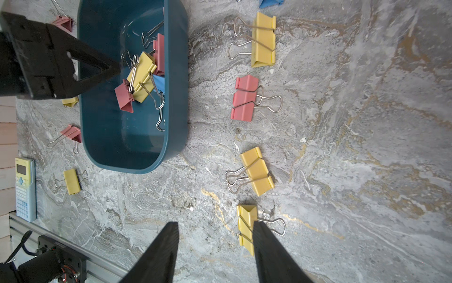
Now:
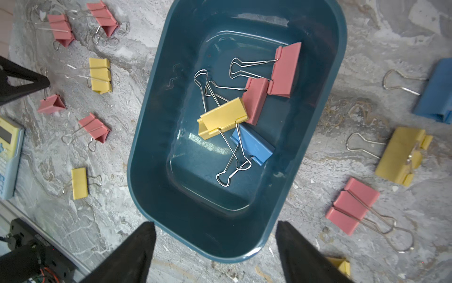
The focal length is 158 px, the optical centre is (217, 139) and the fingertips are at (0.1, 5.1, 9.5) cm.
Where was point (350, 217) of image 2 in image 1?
[246, 108]
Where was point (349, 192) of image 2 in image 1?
[239, 89]
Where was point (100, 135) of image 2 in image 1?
[75, 136]
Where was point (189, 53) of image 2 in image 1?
[114, 47]
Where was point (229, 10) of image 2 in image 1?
[123, 2]
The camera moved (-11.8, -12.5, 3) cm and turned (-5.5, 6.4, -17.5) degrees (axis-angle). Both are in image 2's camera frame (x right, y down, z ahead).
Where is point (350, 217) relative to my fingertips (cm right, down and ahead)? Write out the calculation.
Same point in image 1: (246, 108)
Lens distortion: small
Without the rotation = (246, 108) rotated by (5.5, -6.4, 17.5) degrees = (239, 100)
Shift in y = 100 − 217 = -117 px
Pixels from centre = 100 − 139 = -39 px
Depth = (focal length × move down − pixels from centre × move ahead) / shift = (158 × (-12.5) − (-39) × 3) / (-117) = (-1975 − (-117)) / (-117) = -1858 / (-117) = 15.9 cm
Right of the camera ≈ 13.5 cm
Down from the camera ≈ 7.3 cm
From the fingertips = (right, down, depth) − fingertips = (13.5, 7.3, 15.9) − (0.1, 5.1, 9.5) = (13.4, 2.2, 6.4) cm
Between the fingers? no
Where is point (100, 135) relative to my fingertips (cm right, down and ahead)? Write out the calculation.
Same point in image 1: (75, 136)
Lens distortion: small
Without the rotation = (75, 136) rotated by (5.5, -6.4, 17.5) degrees = (47, 68)
Shift in y = 68 − 135 = -67 px
Pixels from centre = 68 − 139 = -71 px
Depth = (focal length × move down − pixels from centre × move ahead) / shift = (158 × (-12.5) − (-71) × 3) / (-67) = (-1975 − (-213)) / (-67) = -1762 / (-67) = 26.3 cm
Right of the camera ≈ -19.3 cm
Down from the camera ≈ -0.6 cm
From the fingertips = (right, down, depth) − fingertips = (-19.3, -0.6, 26.3) − (0.1, 5.1, 9.5) = (-19.4, -5.7, 16.8) cm
Between the fingers? no
